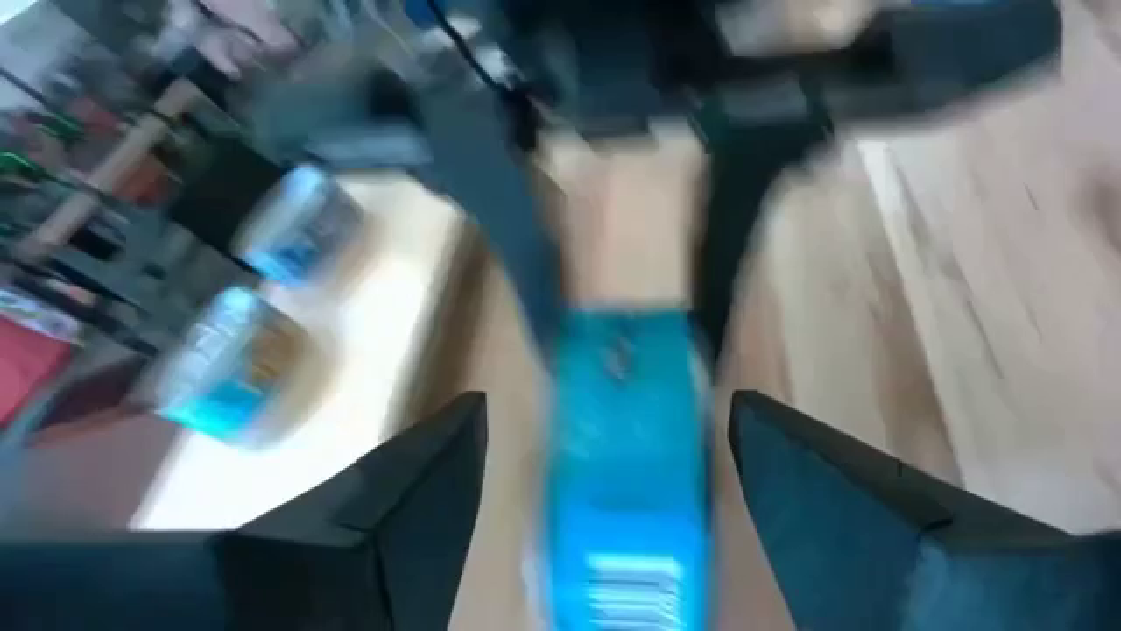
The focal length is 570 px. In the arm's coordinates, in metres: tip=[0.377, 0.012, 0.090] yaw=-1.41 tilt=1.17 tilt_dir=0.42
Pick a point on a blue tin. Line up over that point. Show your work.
Blue tin: at (627, 423)
Going straight down, the gripper lands at: (653, 455)
Error right in the image ≈ -0.005 m
Error up in the image ≈ 0.009 m
Image right, in the arm's axes = (cos(yaw), sin(yaw)) = (cos(-1.41), sin(-1.41)) = (0.160, -0.987)
Image up, in the arm's axes = (-sin(yaw), cos(yaw)) = (0.987, 0.160)
Move = error right × image right + error up × image up = -0.005 × (0.160, -0.987) + 0.009 × (0.987, 0.160) = (0.008, 0.006) m
New position = tip + move = (0.377, 0.012) + (0.008, 0.006) = (0.385, 0.018) m
Length of the move = √(0.008² + 0.006²) = 0.010 m
Already lined up (within 0.02 m)? 0.010 < 0.02, so yes
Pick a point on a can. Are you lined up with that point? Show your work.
Can: at (305, 218)
Going straight down, the gripper lands at: (653, 455)
Error right in the image ≈ -0.228 m
Error up in the image ≈ 0.249 m
Image right, in the arm's axes = (cos(yaw), sin(yaw)) = (cos(-1.41), sin(-1.41)) = (0.160, -0.987)
Image up, in the arm's axes = (-sin(yaw), cos(yaw)) = (0.987, 0.160)
Move = error right × image right + error up × image up = -0.228 × (0.160, -0.987) + 0.249 × (0.987, 0.160) = (0.209, 0.265) m
New position = tip + move = (0.377, 0.012) + (0.209, 0.265) = (0.586, 0.277) m
Length of the move = √(0.209² + 0.265²) = 0.337 m
Lined up (within 0.02 m)? 0.337 ≥ 0.02, so no
